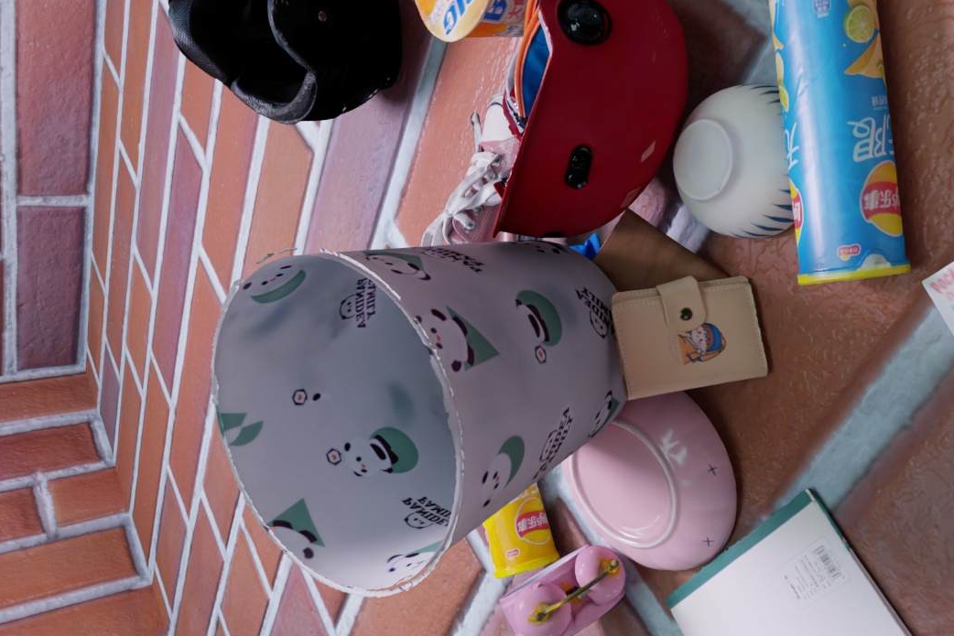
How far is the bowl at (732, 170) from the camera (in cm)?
62.7
